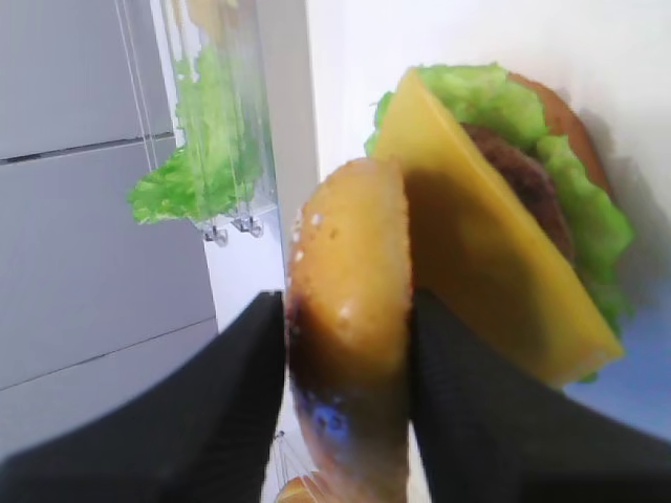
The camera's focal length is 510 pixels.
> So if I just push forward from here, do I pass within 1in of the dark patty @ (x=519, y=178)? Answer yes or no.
no
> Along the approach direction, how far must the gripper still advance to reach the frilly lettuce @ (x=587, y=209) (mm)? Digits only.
26
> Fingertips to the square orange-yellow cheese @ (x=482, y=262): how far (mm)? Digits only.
46
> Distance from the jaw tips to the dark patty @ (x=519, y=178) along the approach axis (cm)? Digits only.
3
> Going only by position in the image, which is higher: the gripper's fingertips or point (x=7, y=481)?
the gripper's fingertips
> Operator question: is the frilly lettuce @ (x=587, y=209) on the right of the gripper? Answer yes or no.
yes
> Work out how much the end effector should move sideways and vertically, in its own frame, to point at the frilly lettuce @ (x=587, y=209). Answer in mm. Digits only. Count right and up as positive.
66, 25
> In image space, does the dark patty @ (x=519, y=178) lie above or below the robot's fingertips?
above
